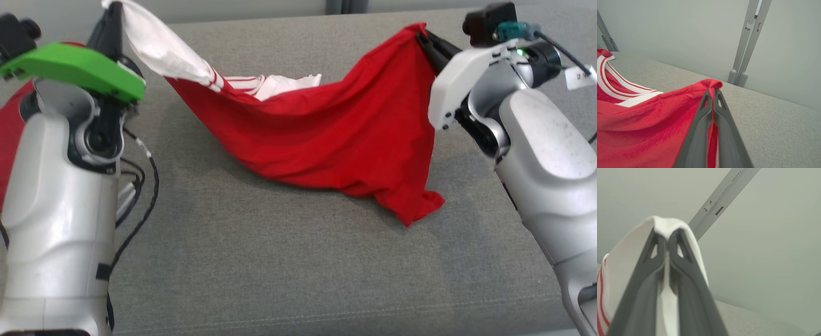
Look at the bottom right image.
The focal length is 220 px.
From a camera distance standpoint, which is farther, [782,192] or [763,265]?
[763,265]

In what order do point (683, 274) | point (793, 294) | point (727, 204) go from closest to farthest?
1. point (683, 274)
2. point (727, 204)
3. point (793, 294)

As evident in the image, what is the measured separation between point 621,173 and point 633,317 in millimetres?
550

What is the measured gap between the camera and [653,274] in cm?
7.7

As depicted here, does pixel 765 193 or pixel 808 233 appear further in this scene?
pixel 808 233

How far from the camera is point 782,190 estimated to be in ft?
2.341

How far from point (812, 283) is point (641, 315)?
3.715 feet

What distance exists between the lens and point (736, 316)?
24.03 inches

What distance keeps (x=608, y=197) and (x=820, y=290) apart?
102.9 cm

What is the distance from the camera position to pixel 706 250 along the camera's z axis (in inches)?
31.13

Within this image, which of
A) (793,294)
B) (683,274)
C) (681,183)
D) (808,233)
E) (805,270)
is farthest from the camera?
(793,294)

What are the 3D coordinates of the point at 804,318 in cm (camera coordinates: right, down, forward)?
(47.3, 32.7, 126.9)

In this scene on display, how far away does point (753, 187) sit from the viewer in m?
0.676

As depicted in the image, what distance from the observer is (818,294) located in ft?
3.812

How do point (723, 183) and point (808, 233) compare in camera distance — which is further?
point (808, 233)

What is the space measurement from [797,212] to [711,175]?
0.350 m

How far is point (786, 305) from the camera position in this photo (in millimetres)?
1152

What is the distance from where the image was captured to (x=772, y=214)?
76.9 centimetres

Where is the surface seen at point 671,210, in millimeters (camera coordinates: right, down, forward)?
(-111, -127, 639)

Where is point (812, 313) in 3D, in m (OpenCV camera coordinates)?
(0.505, 0.300, 1.258)

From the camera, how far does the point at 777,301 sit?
1.115 metres

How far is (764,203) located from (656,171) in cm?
36.6

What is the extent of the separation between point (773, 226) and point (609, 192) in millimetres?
559
